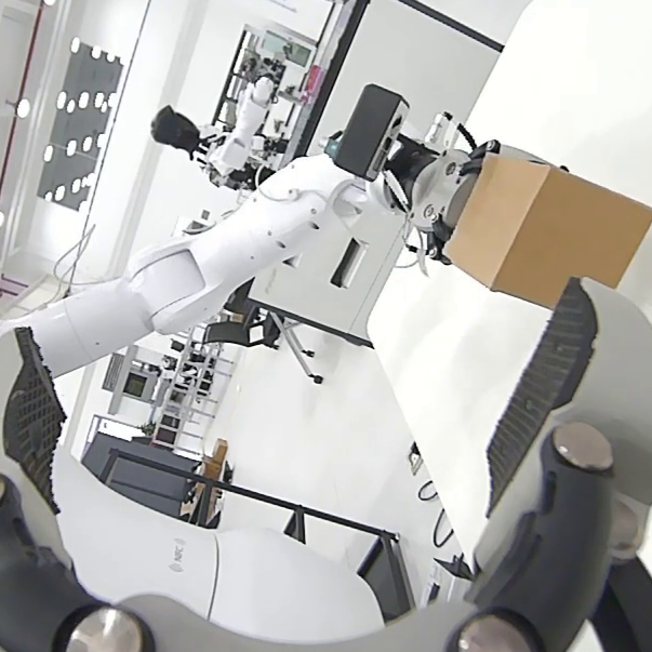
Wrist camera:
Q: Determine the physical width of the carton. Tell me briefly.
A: About 3 in.
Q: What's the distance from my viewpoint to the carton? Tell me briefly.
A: Maybe 12 in.
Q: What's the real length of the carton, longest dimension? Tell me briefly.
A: Somewhere around 5 in.
